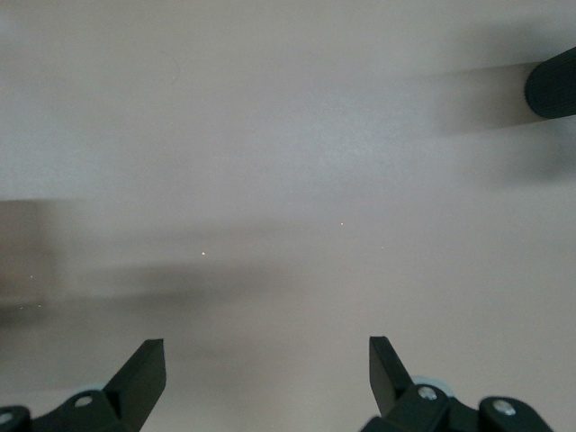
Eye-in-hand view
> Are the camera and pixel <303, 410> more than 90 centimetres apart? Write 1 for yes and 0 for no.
0
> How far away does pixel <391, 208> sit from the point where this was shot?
60.0 centimetres.
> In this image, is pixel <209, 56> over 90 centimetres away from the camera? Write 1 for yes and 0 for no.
0
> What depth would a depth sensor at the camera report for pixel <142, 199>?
60.1 centimetres.
